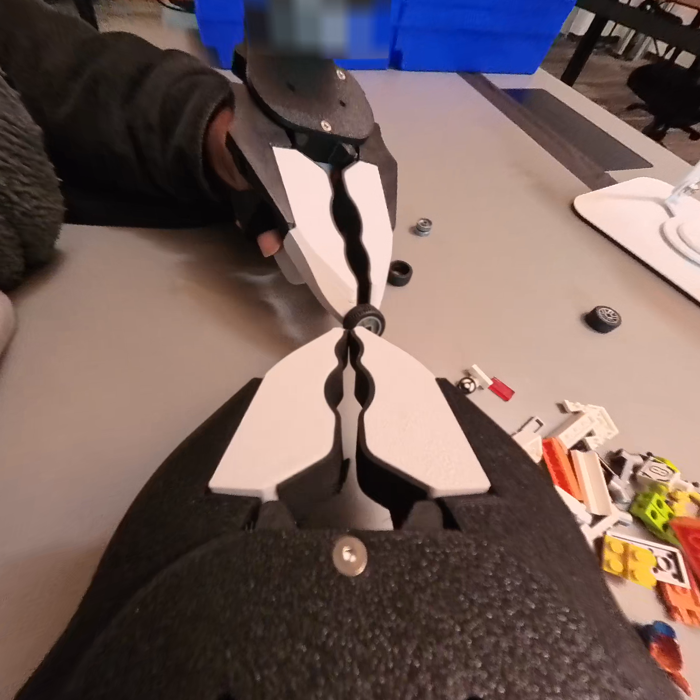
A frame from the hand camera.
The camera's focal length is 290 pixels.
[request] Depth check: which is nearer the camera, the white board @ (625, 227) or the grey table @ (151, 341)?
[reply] grey table
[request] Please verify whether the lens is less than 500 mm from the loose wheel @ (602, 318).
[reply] Yep
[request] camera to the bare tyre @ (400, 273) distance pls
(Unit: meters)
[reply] 0.242
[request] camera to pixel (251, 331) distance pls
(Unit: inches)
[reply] 8.0
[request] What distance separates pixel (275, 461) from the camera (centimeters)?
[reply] 6.9
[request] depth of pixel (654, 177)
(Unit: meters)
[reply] 0.374
